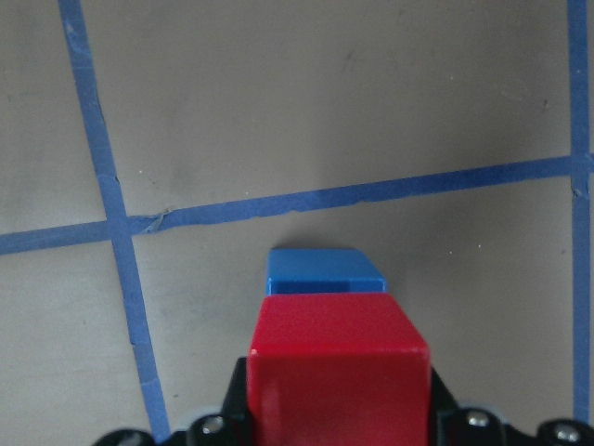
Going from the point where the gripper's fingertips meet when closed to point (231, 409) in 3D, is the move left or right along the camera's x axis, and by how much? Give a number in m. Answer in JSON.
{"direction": "left", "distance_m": 0.030}

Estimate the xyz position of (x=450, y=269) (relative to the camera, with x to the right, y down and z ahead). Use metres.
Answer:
(0.080, 0.025, 0.227)

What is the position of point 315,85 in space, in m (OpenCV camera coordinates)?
(0.008, -0.066, 0.207)

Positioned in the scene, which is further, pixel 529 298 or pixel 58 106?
pixel 529 298

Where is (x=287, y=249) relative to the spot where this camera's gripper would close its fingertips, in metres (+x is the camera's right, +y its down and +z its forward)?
(-0.018, -0.044, 0.060)

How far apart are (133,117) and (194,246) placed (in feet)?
0.22

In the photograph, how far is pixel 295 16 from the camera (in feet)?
0.66

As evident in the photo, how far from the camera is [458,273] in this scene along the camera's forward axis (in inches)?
8.97

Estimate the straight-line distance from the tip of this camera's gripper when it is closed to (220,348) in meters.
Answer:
0.09

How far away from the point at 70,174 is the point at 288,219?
108 millimetres

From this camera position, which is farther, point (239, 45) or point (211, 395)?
point (211, 395)

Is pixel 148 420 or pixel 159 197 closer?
pixel 159 197

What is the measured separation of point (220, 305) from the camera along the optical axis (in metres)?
0.22

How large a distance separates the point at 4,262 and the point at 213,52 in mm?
147

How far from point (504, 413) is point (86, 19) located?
0.30 m

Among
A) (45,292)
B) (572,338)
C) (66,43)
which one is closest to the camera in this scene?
(66,43)

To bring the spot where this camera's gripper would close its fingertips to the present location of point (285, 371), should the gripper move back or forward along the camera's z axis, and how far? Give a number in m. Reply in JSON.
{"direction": "back", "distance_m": 0.041}

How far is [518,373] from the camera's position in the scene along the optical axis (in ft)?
0.79

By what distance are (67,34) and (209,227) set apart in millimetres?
109

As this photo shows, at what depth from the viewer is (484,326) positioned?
0.769 feet

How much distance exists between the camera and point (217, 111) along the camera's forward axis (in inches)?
8.13

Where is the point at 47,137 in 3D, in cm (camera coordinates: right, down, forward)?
(-11.9, -4.1, 20.4)

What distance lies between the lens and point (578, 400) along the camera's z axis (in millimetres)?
246

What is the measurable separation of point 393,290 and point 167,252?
0.387 feet

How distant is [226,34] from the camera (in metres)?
0.20

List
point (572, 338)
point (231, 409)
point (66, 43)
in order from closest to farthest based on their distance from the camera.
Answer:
point (231, 409) → point (66, 43) → point (572, 338)

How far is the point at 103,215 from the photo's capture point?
0.697 feet
